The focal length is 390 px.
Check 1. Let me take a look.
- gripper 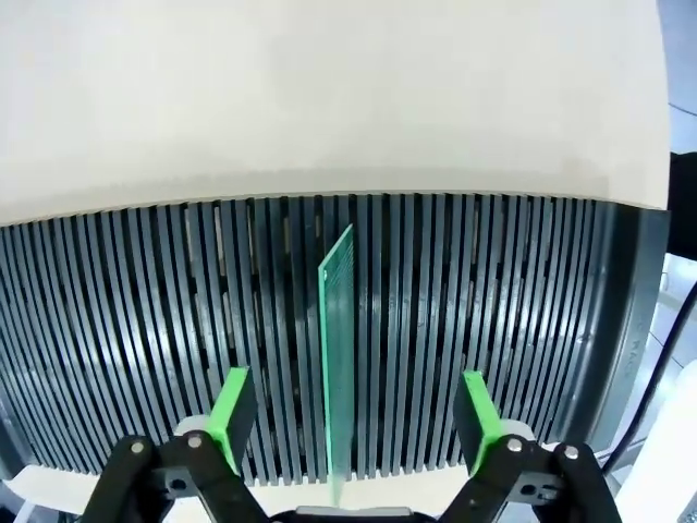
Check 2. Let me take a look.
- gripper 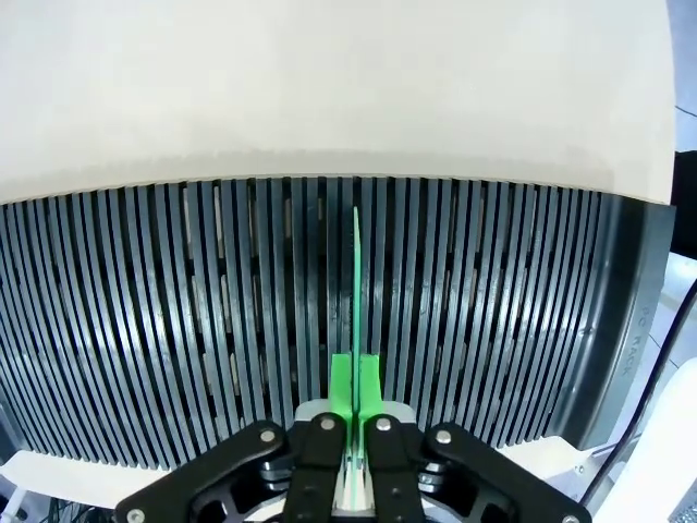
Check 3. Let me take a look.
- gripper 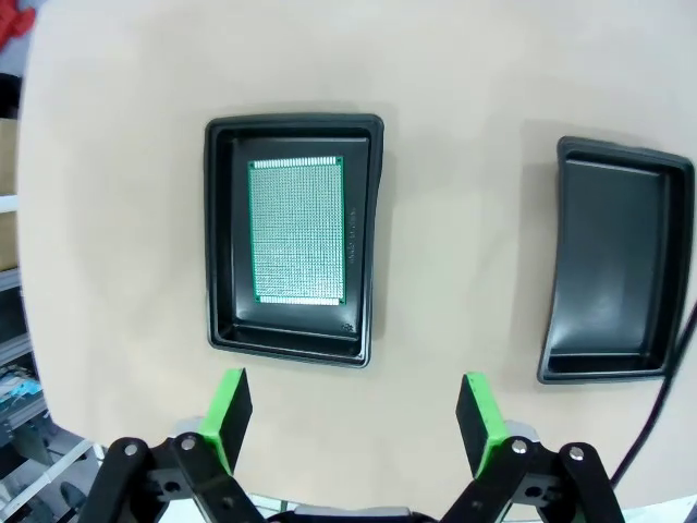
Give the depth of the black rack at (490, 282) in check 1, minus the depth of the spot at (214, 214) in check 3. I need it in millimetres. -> -96 millimeters
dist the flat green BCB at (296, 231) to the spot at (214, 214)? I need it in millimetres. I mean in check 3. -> approx. 67 millimeters
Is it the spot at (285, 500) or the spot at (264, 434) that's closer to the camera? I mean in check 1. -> the spot at (264, 434)
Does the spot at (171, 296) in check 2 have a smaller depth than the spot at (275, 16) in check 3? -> yes
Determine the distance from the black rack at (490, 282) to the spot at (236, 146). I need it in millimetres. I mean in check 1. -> approx. 150 millimeters
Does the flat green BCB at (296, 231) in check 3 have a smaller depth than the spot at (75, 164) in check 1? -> no
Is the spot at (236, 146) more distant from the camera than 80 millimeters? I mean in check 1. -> yes
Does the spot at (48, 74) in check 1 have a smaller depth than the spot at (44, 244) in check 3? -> yes
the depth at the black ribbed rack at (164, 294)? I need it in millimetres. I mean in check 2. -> approx. 180 millimeters
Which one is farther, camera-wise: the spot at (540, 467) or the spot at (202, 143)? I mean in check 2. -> the spot at (540, 467)
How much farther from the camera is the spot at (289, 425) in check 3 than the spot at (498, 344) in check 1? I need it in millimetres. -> 141 millimeters
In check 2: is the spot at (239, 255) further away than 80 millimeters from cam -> yes
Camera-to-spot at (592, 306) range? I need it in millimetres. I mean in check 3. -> approx. 285 millimeters
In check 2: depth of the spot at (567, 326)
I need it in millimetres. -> approx. 213 millimeters
